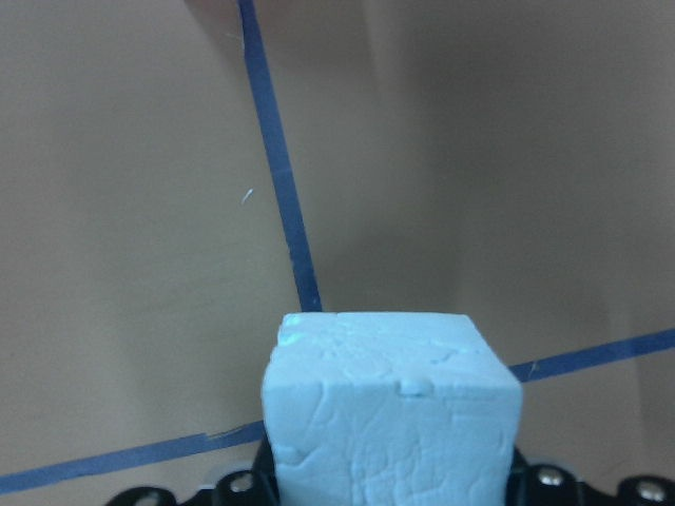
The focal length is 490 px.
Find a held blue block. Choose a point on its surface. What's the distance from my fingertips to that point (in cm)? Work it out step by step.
Where the fingertips would meet: at (378, 430), depth ≈ 16.0 cm
Held blue block: at (390, 416), depth ≈ 11.0 cm
Forward = object depth - fingertip depth = 11.0 - 16.0 = -5.0 cm
Right of the fingertips ≈ -0.1 cm
Down from the fingertips ≈ -2.1 cm
Straight-line distance = sqrt(forward^2 + right^2 + down^2) = sqrt((-5.0)^2 + (-0.1)^2 + (-2.1)^2) = 5.4 cm
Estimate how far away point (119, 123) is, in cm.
22.7
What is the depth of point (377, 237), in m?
0.24
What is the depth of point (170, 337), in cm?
23.8
